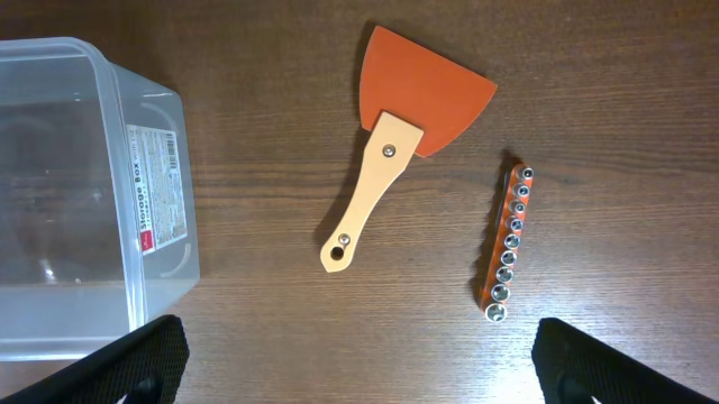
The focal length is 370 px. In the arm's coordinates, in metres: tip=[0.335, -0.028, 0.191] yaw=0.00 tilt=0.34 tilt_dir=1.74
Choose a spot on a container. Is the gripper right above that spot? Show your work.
Container: at (101, 263)
Spot straight below the gripper: (372, 220)
Offset right in the picture ≈ -0.239 m
Offset up in the picture ≈ -0.041 m
Picture right, in the arm's axes = (cos(yaw), sin(yaw)) = (cos(0.00), sin(0.00)) = (1.000, 0.000)
Picture up, in the arm's axes = (-sin(yaw), cos(yaw)) = (0.000, 1.000)
Move = offset right × picture right + offset up × picture up = -0.239 × (1.000, 0.000) + (-0.041) × (0.000, 1.000) = (-0.239, -0.041) m
Target = tip + move = (0.335, -0.028) + (-0.239, -0.041) = (0.096, -0.069) m
Length of the move = √((-0.239)² + (-0.041)²) = 0.242 m
Lined up (within 0.02 m)? 0.242 ≥ 0.02, so no
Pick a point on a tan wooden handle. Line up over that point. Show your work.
Tan wooden handle: at (396, 138)
Spot straight below the gripper: (372, 220)
Offset right in the picture ≈ 0.017 m
Offset up in the picture ≈ 0.064 m
Picture right, in the arm's axes = (cos(yaw), sin(yaw)) = (cos(0.00), sin(0.00)) = (1.000, 0.000)
Picture up, in the arm's axes = (-sin(yaw), cos(yaw)) = (0.000, 1.000)
Move = offset right × picture right + offset up × picture up = 0.017 × (1.000, 0.000) + 0.064 × (0.000, 1.000) = (0.017, 0.064) m
Target = tip + move = (0.335, -0.028) + (0.017, 0.064) = (0.352, 0.036) m
Length of the move = √(0.017² + 0.064²) = 0.066 m
Lined up before the move (within 0.02 m)? 0.066 ≥ 0.02, so no
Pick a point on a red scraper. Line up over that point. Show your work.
Red scraper: at (425, 97)
Spot straight below the gripper: (372, 220)
Offset right in the picture ≈ 0.038 m
Offset up in the picture ≈ 0.095 m
Picture right, in the arm's axes = (cos(yaw), sin(yaw)) = (cos(0.00), sin(0.00)) = (1.000, 0.000)
Picture up, in the arm's axes = (-sin(yaw), cos(yaw)) = (0.000, 1.000)
Move = offset right × picture right + offset up × picture up = 0.038 × (1.000, 0.000) + 0.095 × (0.000, 1.000) = (0.038, 0.095) m
Target = tip + move = (0.335, -0.028) + (0.038, 0.095) = (0.373, 0.067) m
Length of the move = √(0.038² + 0.095²) = 0.102 m
Lined up before the move (within 0.02 m)? 0.102 ≥ 0.02, so no
